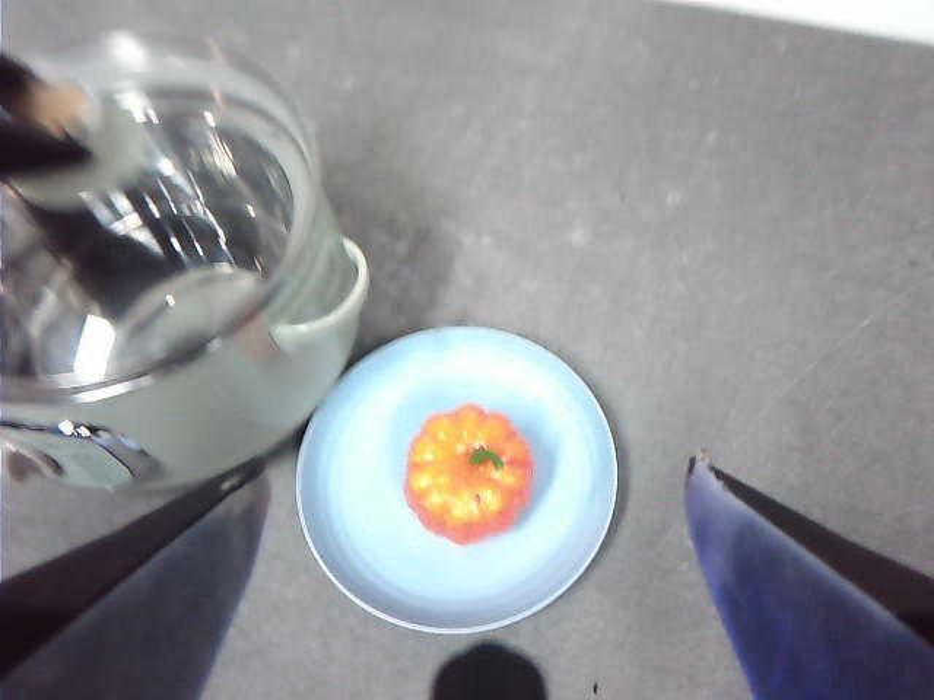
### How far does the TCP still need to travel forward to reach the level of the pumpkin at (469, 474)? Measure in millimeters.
206 millimeters

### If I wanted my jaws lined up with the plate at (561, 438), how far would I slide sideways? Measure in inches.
2.2 inches to the right

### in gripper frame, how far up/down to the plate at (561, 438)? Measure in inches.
5.6 inches down

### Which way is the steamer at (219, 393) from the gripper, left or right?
left

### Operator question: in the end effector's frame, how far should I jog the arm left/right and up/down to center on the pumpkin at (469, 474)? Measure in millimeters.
5 millimeters to the left, 129 millimeters down

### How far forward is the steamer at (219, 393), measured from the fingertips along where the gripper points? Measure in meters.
0.205 meters

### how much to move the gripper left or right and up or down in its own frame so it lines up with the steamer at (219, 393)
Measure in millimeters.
138 millimeters to the left, 78 millimeters down

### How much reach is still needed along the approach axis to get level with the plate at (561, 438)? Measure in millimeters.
270 millimeters

